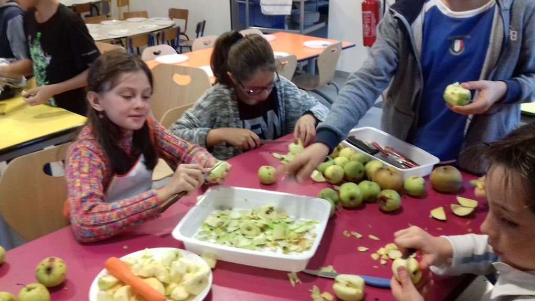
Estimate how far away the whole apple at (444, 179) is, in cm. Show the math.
Edges: (429, 179), (462, 179)
Real size ≈ 10.0 cm
Size in pixels = 462 − 429 = 33 px
Focal length ≈ 410 px
Depth = focal length × real size ÷ size in pixels = 410 × 10.0 ÷ 33 = 124.2 cm
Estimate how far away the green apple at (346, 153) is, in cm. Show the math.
Edges: (339, 150), (353, 154)
Real size ≈ 4.8 cm
Size in pixels = √((353 − 339)² + (154 − 150)²) = 15 px
Depth = focal length × real size ÷ size in pixels = 410 × 4.8 ÷ 15 = 131.2 cm
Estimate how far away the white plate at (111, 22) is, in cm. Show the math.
Edges: (100, 23), (121, 21)
Real size ≈ 25.8 cm
Size in pixels = √((121 − 100)² + (23 − 21)²) = 21 px
Depth = focal length × real size ÷ size in pixels = 410 × 25.8 ÷ 21 = 503.7 cm
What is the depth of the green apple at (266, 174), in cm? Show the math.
Edges: (266, 165), (266, 185)
Real size ≈ 6.4 cm
Size in pixels = 185 − 165 = 20 px
Depth = focal length × real size ÷ size in pixels = 410 × 6.4 ÷ 20 = 131.2 cm
